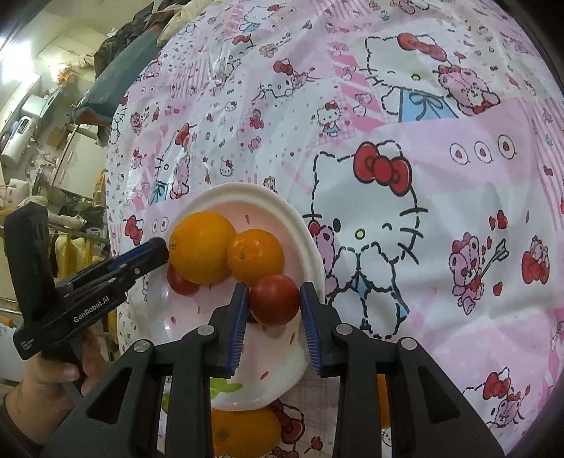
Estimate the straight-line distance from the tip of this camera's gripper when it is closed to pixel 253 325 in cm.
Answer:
5.7

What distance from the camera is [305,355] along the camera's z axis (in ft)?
0.389

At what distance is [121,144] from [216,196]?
1.160ft

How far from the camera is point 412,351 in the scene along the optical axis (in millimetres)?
58

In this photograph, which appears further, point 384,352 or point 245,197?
point 245,197

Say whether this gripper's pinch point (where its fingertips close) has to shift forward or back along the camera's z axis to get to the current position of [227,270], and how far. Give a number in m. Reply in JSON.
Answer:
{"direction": "forward", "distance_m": 0.042}

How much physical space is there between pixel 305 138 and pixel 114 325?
1582 millimetres

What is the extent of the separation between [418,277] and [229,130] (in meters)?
0.220

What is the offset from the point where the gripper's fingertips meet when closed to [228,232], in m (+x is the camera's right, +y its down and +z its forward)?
(-0.036, -0.038, 0.041)

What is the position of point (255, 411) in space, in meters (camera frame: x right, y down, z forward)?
(-0.014, 0.135, 0.125)

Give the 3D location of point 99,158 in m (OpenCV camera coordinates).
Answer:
(-1.981, -0.870, 1.780)

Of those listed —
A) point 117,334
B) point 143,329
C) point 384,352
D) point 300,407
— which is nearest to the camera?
point 384,352

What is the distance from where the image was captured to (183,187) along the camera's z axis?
0.246 metres

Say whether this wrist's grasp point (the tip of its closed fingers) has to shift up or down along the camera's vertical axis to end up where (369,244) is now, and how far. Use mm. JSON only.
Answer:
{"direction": "up", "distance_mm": 30}

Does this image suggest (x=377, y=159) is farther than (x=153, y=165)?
No

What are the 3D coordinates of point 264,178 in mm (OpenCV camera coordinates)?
(-8, -50, 191)

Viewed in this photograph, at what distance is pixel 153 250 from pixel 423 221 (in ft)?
0.698

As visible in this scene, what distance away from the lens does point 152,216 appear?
0.867 ft

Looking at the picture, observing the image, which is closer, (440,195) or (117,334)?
(440,195)

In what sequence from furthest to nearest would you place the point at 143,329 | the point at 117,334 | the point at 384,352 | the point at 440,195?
the point at 117,334
the point at 143,329
the point at 440,195
the point at 384,352

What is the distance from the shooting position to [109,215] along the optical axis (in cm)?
37.1

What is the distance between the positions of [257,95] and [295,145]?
0.289 feet

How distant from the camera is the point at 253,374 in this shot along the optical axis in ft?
0.482

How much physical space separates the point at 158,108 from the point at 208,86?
0.123 metres

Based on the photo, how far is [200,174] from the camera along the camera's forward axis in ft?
0.771

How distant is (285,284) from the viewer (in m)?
0.115

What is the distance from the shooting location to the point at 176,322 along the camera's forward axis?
0.670 ft
